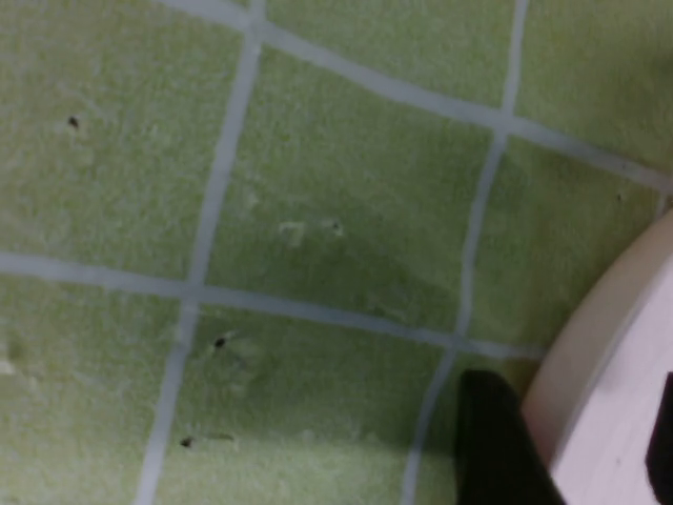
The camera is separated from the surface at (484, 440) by 8.6 cm.
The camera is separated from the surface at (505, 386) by 10.3 cm.
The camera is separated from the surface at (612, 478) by 13.7 cm.
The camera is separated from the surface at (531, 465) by 8.1 cm.
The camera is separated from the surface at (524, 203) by 12.6 cm.
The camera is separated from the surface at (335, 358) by 11.4 cm.
